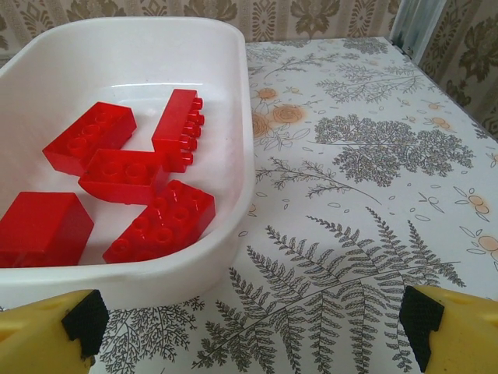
Compared with the fingertips, the white tub seen at (243, 117) sits off to the side by 0.5 cm left.
The gripper, to aim squarely at the white tub seen at (243, 117), must move in the image up.
The depth of the white tub seen at (243, 117) is 16.9 cm.
